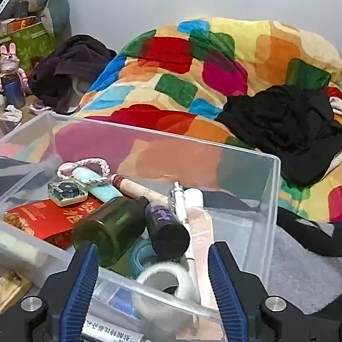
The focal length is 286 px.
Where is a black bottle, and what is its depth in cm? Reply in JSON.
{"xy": [165, 228], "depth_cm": 18.3}
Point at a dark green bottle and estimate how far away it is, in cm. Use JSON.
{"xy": [109, 228], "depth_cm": 19.8}
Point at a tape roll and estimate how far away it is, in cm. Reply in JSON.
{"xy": [165, 283], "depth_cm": 17.5}
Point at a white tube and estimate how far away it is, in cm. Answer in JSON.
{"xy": [119, 340], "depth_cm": 16.3}
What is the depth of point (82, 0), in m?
1.57
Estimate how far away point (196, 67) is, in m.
0.74
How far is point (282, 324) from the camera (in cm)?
6.5
